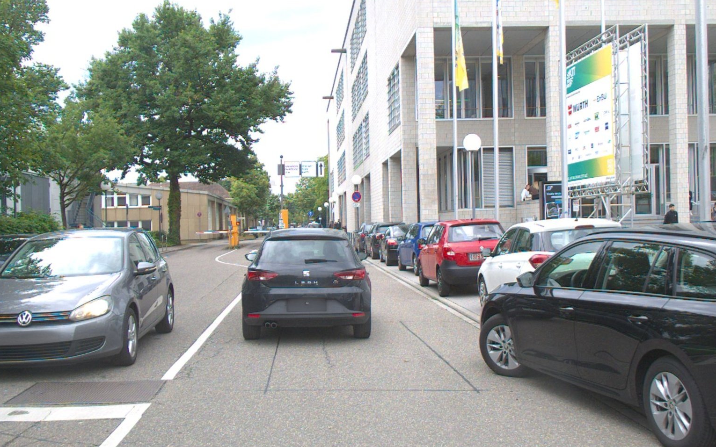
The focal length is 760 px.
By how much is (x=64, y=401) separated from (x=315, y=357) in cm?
285

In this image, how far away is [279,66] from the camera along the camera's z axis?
5767 centimetres

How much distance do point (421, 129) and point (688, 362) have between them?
2677 centimetres

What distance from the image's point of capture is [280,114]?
2447 inches

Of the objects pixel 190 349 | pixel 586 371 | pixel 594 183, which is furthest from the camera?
pixel 594 183

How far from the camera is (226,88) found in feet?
180

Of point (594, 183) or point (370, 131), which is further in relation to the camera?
point (370, 131)

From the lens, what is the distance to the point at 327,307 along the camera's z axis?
361 inches

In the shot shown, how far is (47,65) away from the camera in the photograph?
30334 millimetres

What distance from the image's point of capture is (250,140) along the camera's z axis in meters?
60.1

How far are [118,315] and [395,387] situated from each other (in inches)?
118

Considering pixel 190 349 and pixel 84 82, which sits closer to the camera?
pixel 190 349

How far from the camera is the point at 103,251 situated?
10.6 meters

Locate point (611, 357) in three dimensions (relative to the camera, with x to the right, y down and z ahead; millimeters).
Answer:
(1986, 999, 5944)

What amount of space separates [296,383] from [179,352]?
2.27 metres

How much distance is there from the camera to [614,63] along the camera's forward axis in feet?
56.2

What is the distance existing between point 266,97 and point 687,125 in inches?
1343

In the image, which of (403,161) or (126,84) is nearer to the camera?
(403,161)

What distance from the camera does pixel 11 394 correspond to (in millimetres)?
6866

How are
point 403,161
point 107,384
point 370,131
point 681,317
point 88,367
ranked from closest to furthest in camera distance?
point 681,317 < point 107,384 < point 88,367 < point 403,161 < point 370,131

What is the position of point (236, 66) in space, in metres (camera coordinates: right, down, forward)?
(-8.92, -10.96, 55.19)

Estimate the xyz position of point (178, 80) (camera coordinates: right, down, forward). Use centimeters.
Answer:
(-1352, -1028, 5672)

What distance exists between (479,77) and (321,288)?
29.6 meters
